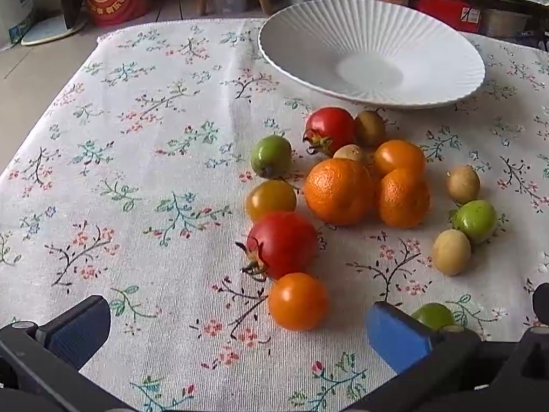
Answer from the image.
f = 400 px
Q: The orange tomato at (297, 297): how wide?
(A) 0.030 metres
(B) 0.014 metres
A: (A) 0.030 metres
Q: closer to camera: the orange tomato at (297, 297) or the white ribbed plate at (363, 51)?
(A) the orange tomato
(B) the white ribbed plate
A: (A) the orange tomato
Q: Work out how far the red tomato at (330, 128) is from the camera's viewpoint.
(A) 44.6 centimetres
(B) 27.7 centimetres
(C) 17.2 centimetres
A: (B) 27.7 centimetres
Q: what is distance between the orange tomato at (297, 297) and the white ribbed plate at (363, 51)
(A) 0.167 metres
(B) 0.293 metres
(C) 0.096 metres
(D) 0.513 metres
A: (B) 0.293 metres
